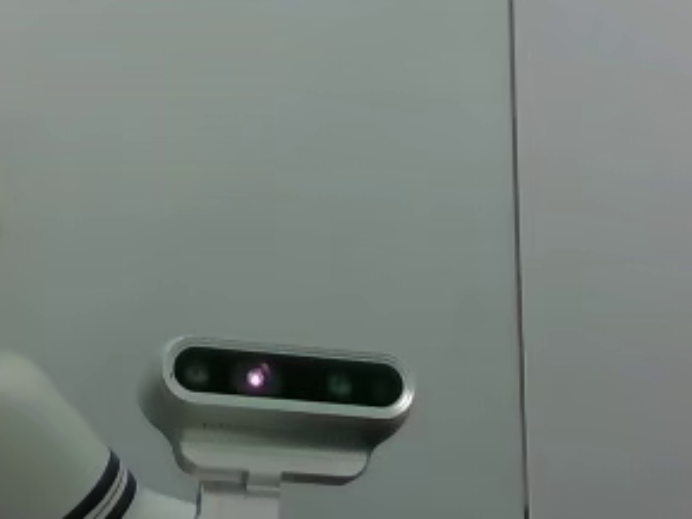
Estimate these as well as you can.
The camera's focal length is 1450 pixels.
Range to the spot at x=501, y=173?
approx. 787 mm
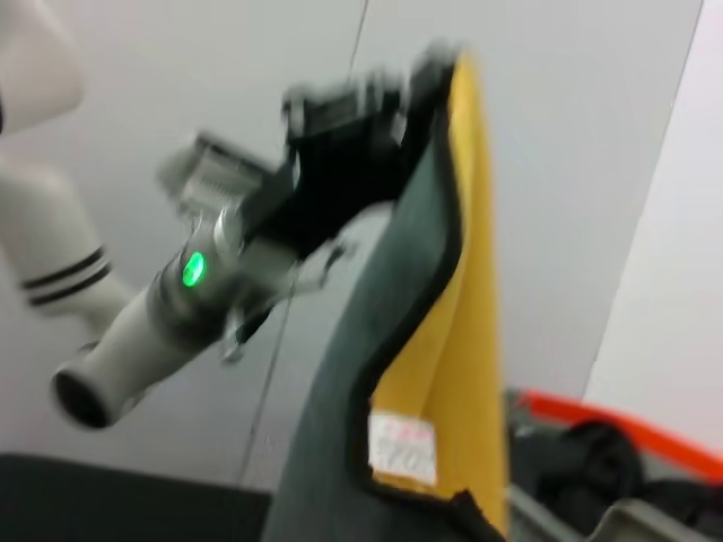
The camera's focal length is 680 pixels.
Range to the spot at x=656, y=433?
approx. 688 mm
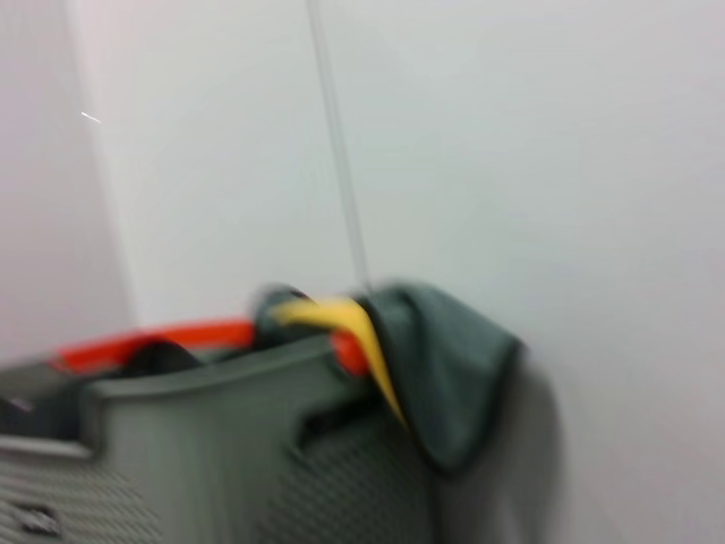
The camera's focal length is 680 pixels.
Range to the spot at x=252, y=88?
approx. 656 mm
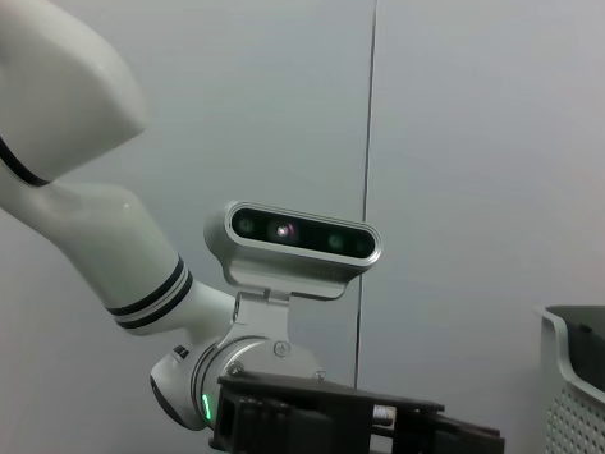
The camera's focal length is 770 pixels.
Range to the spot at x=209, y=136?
approx. 746 mm
